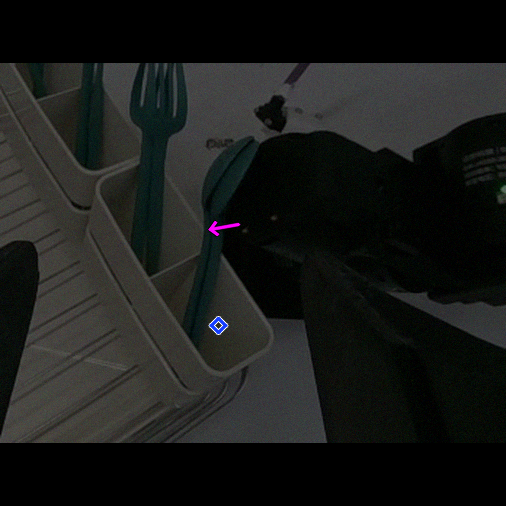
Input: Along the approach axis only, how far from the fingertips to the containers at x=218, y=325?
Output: 0.070 m
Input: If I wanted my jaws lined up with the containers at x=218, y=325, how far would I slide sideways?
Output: 0.023 m to the right
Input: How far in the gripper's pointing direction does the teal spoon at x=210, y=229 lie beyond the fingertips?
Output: 0.095 m
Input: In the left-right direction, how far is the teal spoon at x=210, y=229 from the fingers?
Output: 0.016 m to the right
